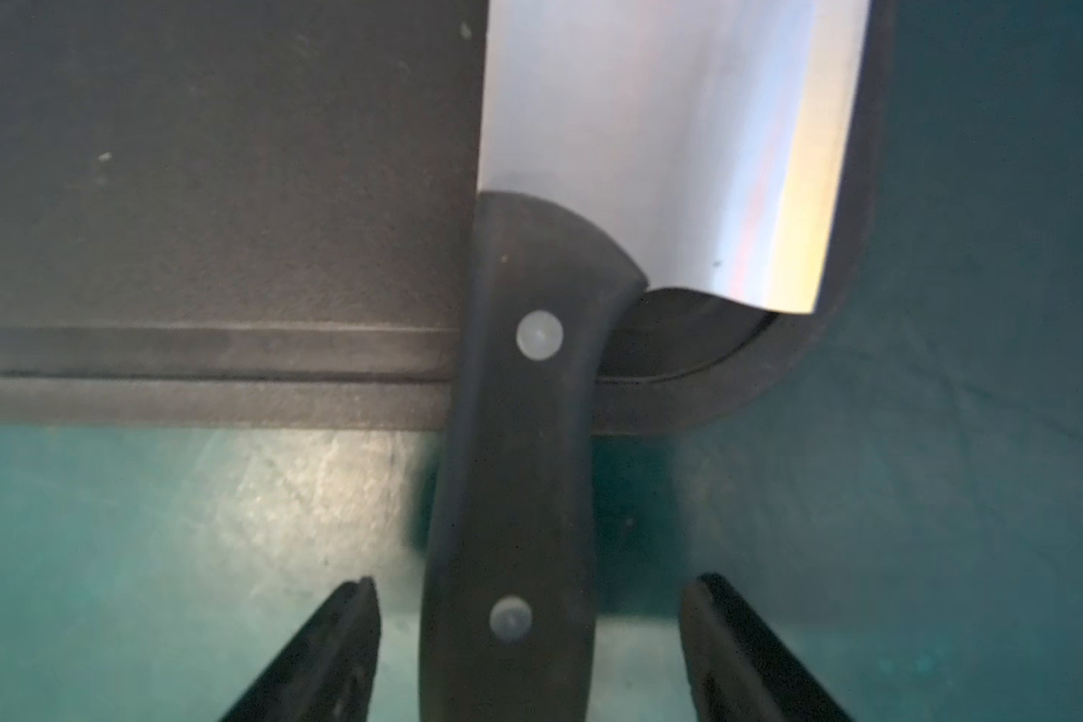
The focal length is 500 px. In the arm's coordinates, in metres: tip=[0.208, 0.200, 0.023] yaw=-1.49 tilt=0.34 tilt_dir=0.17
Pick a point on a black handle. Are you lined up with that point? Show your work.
Black handle: at (506, 613)
Going straight down, the gripper lands at: (520, 626)
Gap right in the image ≈ -0.002 m
Gap up in the image ≈ 0.007 m
Image right, in the arm's axes = (cos(yaw), sin(yaw)) = (cos(-1.49), sin(-1.49)) = (0.081, -0.997)
Image up, in the arm's axes = (-sin(yaw), cos(yaw)) = (0.997, 0.081)
Move = gap right × image right + gap up × image up = -0.002 × (0.081, -0.997) + 0.007 × (0.997, 0.081) = (0.007, 0.003) m
Target = tip + move = (0.208, 0.200) + (0.007, 0.003) = (0.215, 0.203) m
Length of the move = √(0.007² + 0.003²) = 0.008 m
Lined up (within 0.02 m)? 0.008 < 0.02, so yes
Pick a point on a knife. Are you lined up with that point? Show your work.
Knife: at (675, 40)
Going straight down, the gripper lands at: (520, 626)
Gap right in the image ≈ 0.025 m
Gap up in the image ≈ 0.098 m
Image right, in the arm's axes = (cos(yaw), sin(yaw)) = (cos(-1.49), sin(-1.49)) = (0.081, -0.997)
Image up, in the arm's axes = (-sin(yaw), cos(yaw)) = (0.997, 0.081)
Move = gap right × image right + gap up × image up = 0.025 × (0.081, -0.997) + 0.098 × (0.997, 0.081) = (0.100, -0.017) m
Target = tip + move = (0.208, 0.200) + (0.100, -0.017) = (0.308, 0.183) m
Length of the move = √(0.100² + (-0.017)²) = 0.101 m
Lined up (within 0.02 m)? 0.101 ≥ 0.02, so no
